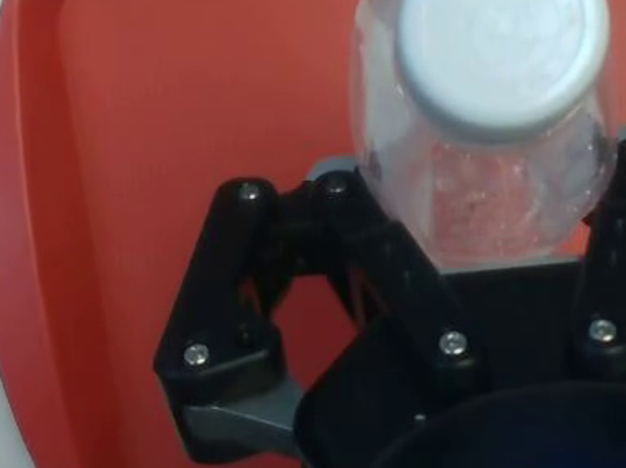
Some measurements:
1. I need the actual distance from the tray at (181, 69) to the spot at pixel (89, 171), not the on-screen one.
5.5cm
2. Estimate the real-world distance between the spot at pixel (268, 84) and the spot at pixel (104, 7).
7.2cm
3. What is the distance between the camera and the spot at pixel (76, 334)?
39.3cm
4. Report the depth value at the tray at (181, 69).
40.5cm
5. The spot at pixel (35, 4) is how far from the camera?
40.1cm
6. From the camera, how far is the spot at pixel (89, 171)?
40.7cm
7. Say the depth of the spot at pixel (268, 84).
40.3cm
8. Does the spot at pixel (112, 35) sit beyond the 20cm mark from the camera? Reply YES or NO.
YES
